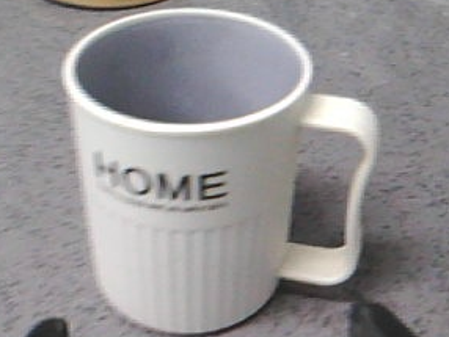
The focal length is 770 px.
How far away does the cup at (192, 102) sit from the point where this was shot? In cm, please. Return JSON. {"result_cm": 31.6}
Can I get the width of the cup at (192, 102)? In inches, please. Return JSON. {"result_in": 4.0}
